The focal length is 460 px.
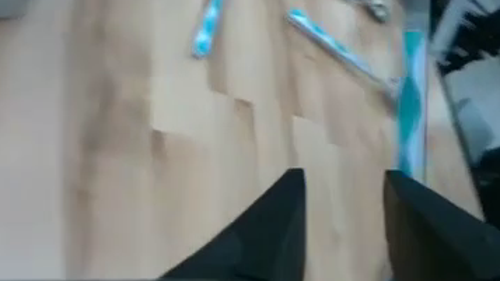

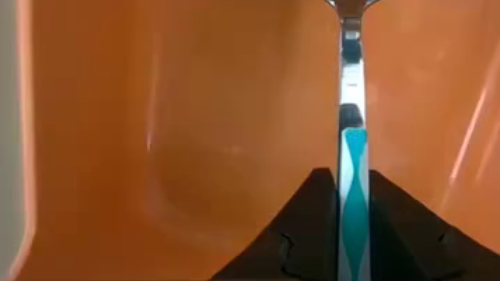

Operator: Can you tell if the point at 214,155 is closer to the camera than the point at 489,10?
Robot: no
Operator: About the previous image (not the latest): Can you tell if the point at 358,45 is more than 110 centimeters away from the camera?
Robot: no
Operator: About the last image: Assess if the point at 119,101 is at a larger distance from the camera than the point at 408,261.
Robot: yes
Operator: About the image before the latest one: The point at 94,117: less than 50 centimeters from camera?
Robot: yes
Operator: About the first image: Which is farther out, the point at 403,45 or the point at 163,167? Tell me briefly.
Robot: The point at 403,45.
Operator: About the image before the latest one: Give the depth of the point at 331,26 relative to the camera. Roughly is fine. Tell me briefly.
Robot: Roughly 50 centimeters from the viewpoint.
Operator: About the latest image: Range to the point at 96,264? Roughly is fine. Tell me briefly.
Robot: Estimated at 15 centimeters.
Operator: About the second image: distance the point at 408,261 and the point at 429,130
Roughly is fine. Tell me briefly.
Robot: Roughly 10 centimeters in a straight line.
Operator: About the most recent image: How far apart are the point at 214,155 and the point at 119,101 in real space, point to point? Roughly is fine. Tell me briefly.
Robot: Just about 4 centimeters.
